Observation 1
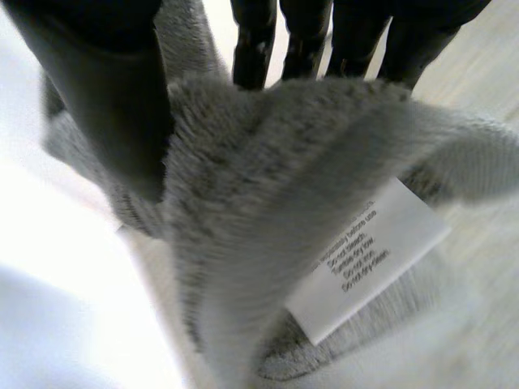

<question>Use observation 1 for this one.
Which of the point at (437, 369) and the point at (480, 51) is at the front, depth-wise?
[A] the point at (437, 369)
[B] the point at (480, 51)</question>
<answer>[A] the point at (437, 369)</answer>
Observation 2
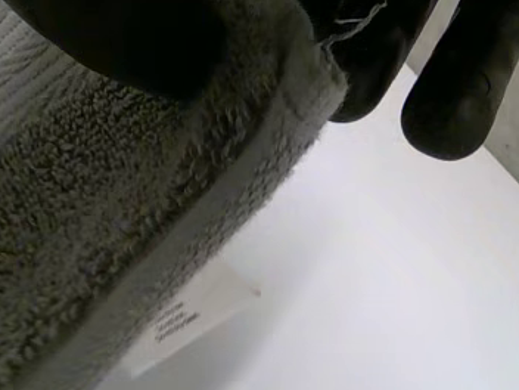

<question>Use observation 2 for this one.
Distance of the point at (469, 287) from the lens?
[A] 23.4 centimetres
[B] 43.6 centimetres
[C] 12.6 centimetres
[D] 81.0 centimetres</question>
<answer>[B] 43.6 centimetres</answer>
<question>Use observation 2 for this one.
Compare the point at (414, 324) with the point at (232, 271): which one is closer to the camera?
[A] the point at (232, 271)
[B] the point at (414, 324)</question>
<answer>[A] the point at (232, 271)</answer>
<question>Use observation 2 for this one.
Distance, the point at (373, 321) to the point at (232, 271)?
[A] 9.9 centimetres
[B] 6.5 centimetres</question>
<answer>[A] 9.9 centimetres</answer>
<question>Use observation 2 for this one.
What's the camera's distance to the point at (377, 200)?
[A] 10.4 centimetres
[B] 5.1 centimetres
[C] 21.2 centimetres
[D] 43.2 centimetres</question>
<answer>[D] 43.2 centimetres</answer>
